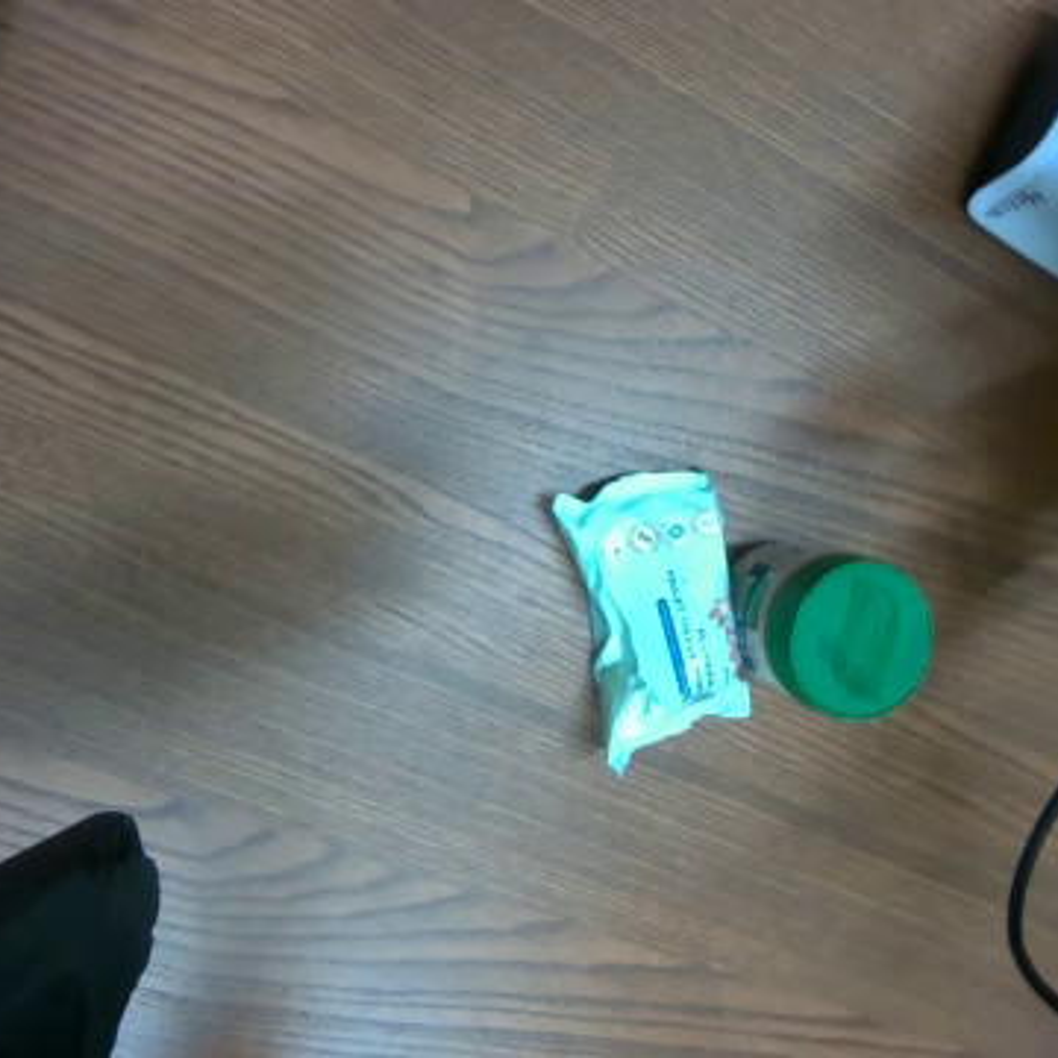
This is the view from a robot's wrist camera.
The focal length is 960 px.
To pick up the bottle, how wide is it across?

To fit around the bottle, the fingers should spread 8.2 cm.

depth from camera for the bottle

Seen from the camera, the bottle lies at a depth of 38.0 cm.

Calculate the distance from the teal packet at (642, 530) to the bottle at (830, 606).

The bottle at (830, 606) lies at a distance from the teal packet at (642, 530) of about 9.0 cm.

